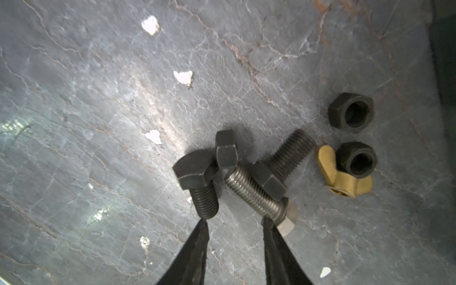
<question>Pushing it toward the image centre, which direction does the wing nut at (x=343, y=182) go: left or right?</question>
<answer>Left</answer>
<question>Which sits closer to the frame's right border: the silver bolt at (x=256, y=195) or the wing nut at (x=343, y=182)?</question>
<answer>The wing nut</answer>
